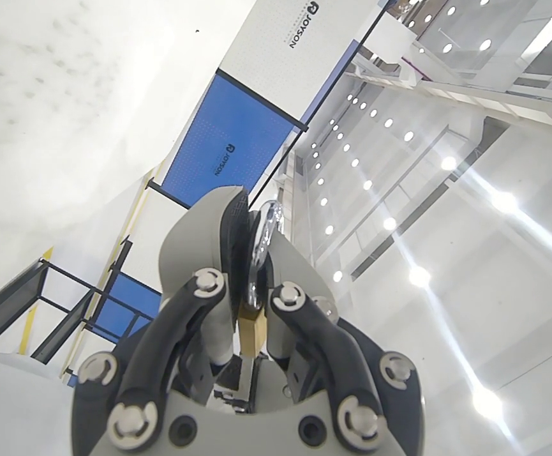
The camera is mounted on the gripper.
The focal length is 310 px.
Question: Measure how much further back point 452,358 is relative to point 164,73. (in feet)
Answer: ~23.4 feet

